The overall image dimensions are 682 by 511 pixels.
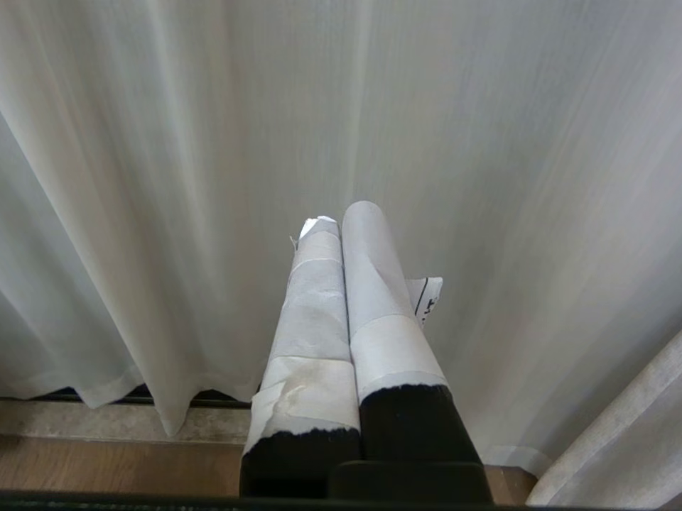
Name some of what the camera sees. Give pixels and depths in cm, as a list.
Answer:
- hanging curtains (202, 177): 60.0 cm
- brown wood floor (95, 464): 91.5 cm
- pale stone sill (116, 420): 94.6 cm

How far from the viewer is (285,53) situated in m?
0.506

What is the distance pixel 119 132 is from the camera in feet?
1.790

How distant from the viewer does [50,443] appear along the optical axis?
3.082 ft

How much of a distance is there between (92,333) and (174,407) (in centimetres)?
22.9

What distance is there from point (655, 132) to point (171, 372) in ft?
2.729

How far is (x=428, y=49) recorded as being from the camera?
50.3 cm

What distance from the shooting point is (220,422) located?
96.3 centimetres

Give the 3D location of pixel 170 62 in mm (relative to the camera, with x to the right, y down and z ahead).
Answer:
(-190, -216, 494)

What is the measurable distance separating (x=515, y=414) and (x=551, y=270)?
0.362 m

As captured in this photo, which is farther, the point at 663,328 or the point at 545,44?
the point at 663,328

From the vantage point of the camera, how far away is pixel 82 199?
22.25 inches

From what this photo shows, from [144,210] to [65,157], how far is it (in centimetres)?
12.7

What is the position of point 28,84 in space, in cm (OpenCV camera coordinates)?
(-33.8, -18.6, 46.5)

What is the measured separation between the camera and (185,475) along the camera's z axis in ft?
2.951

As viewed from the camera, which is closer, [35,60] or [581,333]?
[35,60]

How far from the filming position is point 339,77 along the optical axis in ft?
1.721
